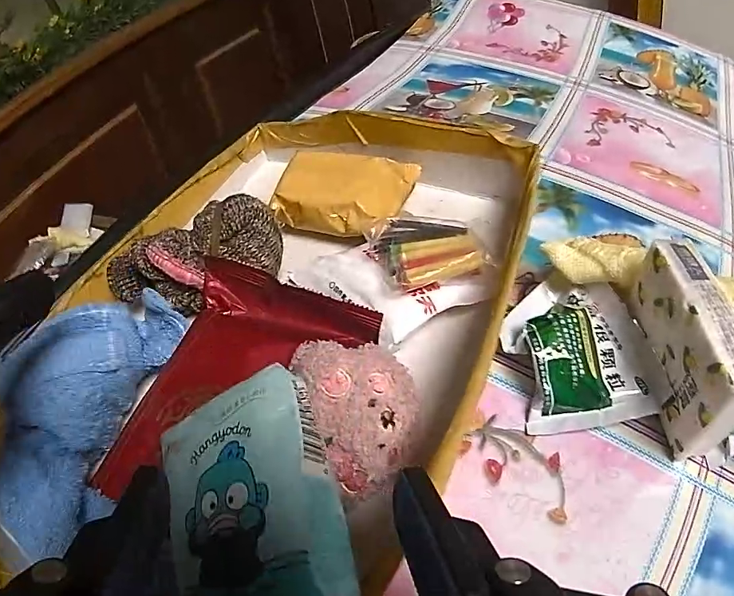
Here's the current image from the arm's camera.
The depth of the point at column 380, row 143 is 0.283 m.
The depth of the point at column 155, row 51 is 0.895 m.
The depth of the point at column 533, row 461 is 0.177 m.
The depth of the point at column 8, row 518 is 0.130 m.
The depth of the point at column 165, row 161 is 1.026 m.
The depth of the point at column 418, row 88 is 0.389 m.
